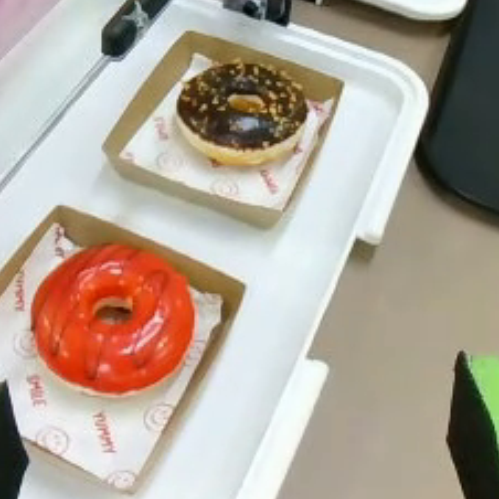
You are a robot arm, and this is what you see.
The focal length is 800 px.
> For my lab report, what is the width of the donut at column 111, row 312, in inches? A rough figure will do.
about 4 inches
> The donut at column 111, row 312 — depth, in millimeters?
about 455 millimeters
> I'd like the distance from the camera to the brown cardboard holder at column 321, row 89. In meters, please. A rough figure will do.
about 0.60 meters
